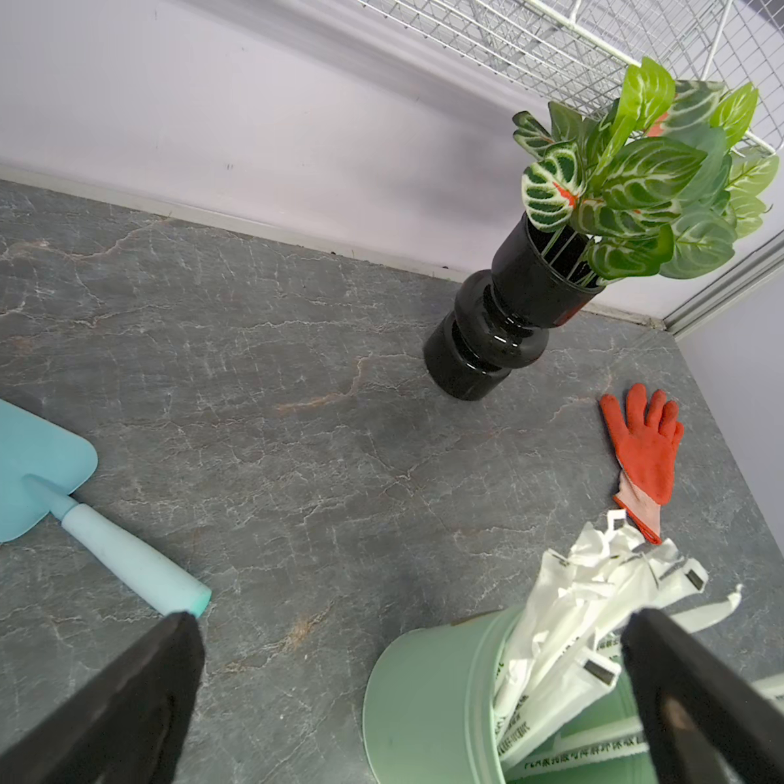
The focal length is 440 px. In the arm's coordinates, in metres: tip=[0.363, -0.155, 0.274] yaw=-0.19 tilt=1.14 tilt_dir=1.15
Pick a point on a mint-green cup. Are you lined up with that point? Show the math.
Mint-green cup: pixel (431, 681)
Going straight down, the gripper lands at: (230, 692)
Error right in the picture ≈ 0.092 m
Error up in the picture ≈ 0.002 m
Picture right, in the arm's axes = (cos(yaw), sin(yaw)) = (cos(-0.19), sin(-0.19)) = (0.982, -0.189)
Picture up, in the arm's axes = (-sin(yaw), cos(yaw)) = (0.189, 0.982)
Move = error right × picture right + error up × picture up = 0.092 × (0.982, -0.189) + 0.002 × (0.189, 0.982) = (0.091, -0.015) m
Target = tip + move = (0.363, -0.155) + (0.091, -0.015) = (0.454, -0.170) m
Distance to move = √(0.091² + (-0.015)²) = 0.092 m
Lined up (within 0.02 m)? 0.092 ≥ 0.02, so no
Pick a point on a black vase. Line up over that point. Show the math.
Black vase: pixel (519, 298)
Going straight down, the gripper lands at: (230, 692)
Error right in the picture ≈ 0.155 m
Error up in the picture ≈ 0.256 m
Picture right, in the arm's axes = (cos(yaw), sin(yaw)) = (cos(-0.19), sin(-0.19)) = (0.982, -0.189)
Picture up, in the arm's axes = (-sin(yaw), cos(yaw)) = (0.189, 0.982)
Move = error right × picture right + error up × picture up = 0.155 × (0.982, -0.189) + 0.256 × (0.189, 0.982) = (0.201, 0.222) m
Target = tip + move = (0.363, -0.155) + (0.201, 0.222) = (0.564, 0.067) m
Distance to move = √(0.201² + 0.222²) = 0.299 m
Lined up already (within 0.02 m)? 0.299 ≥ 0.02, so no
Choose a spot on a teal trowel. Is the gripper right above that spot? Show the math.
Teal trowel: pixel (9, 464)
Going straight down, the gripper lands at: (230, 692)
Error right in the picture ≈ -0.162 m
Error up in the picture ≈ 0.111 m
Picture right, in the arm's axes = (cos(yaw), sin(yaw)) = (cos(-0.19), sin(-0.19)) = (0.982, -0.189)
Picture up, in the arm's axes = (-sin(yaw), cos(yaw)) = (0.189, 0.982)
Move = error right × picture right + error up × picture up = -0.162 × (0.982, -0.189) + 0.111 × (0.189, 0.982) = (-0.138, 0.140) m
Target = tip + move = (0.363, -0.155) + (-0.138, 0.140) = (0.225, -0.015) m
Distance to move = √((-0.138)² + 0.140²) = 0.197 m
Lined up (within 0.02 m)? 0.197 ≥ 0.02, so no
